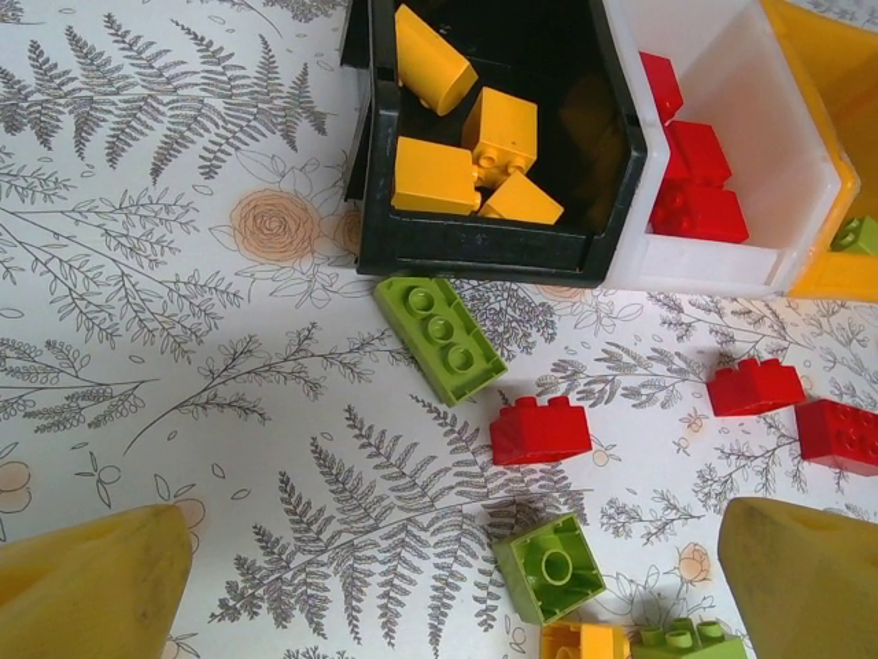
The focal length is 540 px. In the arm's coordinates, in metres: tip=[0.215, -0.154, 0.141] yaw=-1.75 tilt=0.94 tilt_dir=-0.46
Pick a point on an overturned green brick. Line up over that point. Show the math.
Overturned green brick: at (556, 567)
Spot straight below the gripper: (337, 555)
Error right in the picture ≈ 0.083 m
Error up in the picture ≈ -0.005 m
Picture right, in the arm's axes = (cos(yaw), sin(yaw)) = (cos(-1.75), sin(-1.75)) = (-0.178, -0.984)
Picture up, in the arm's axes = (-sin(yaw), cos(yaw)) = (0.984, -0.178)
Move = error right × picture right + error up × picture up = 0.083 × (-0.178, -0.984) + (-0.005) × (0.984, -0.178) = (-0.020, -0.081) m
New position = tip + move = (0.215, -0.154) + (-0.020, -0.081) = (0.195, -0.235) m
Distance to move = √((-0.020)² + (-0.081)²) = 0.083 m
Lined up to begin with (within 0.02 m)? 0.083 ≥ 0.02, so no
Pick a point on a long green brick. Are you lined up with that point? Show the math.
Long green brick: at (439, 339)
Spot straight below the gripper: (337, 555)
Error right in the picture ≈ 0.038 m
Error up in the picture ≈ 0.090 m
Picture right, in the arm's axes = (cos(yaw), sin(yaw)) = (cos(-1.75), sin(-1.75)) = (-0.178, -0.984)
Picture up, in the arm's axes = (-sin(yaw), cos(yaw)) = (0.984, -0.178)
Move = error right × picture right + error up × picture up = 0.038 × (-0.178, -0.984) + 0.090 × (0.984, -0.178) = (0.082, -0.053) m
New position = tip + move = (0.215, -0.154) + (0.082, -0.053) = (0.297, -0.207) m
Distance to move = √(0.082² + (-0.053)²) = 0.098 m
Lined up (within 0.02 m)? 0.098 ≥ 0.02, so no
